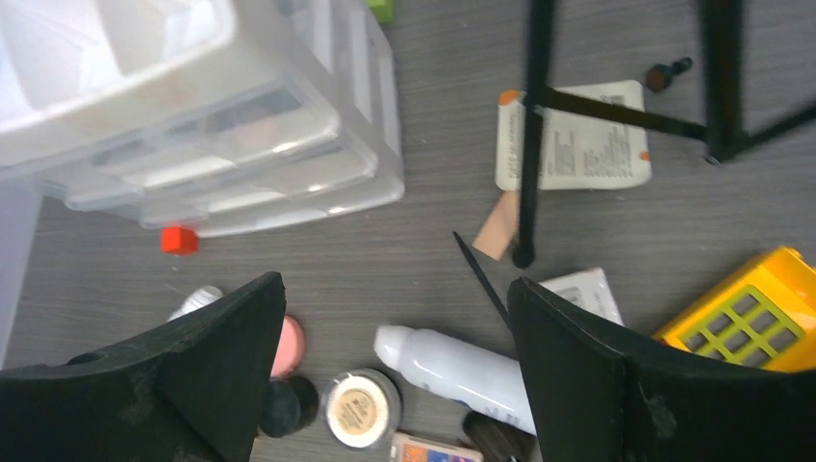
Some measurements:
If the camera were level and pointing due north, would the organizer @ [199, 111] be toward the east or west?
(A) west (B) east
(A) west
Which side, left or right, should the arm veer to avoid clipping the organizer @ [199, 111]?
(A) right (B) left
(A) right
